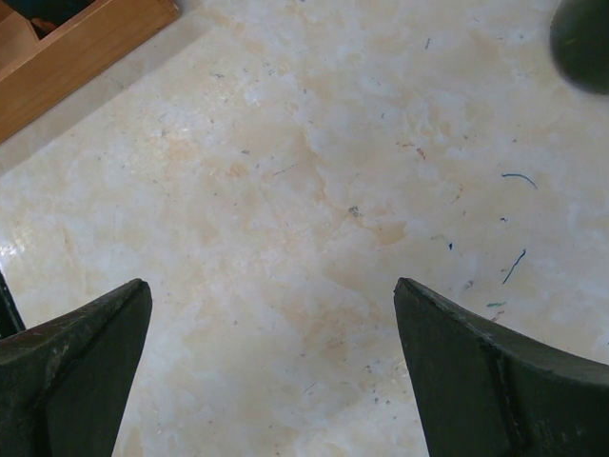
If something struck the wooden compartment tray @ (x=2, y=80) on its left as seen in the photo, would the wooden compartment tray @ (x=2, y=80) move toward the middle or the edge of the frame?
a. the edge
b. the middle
b. the middle

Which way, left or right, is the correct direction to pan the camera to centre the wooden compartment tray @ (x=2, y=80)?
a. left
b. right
a. left

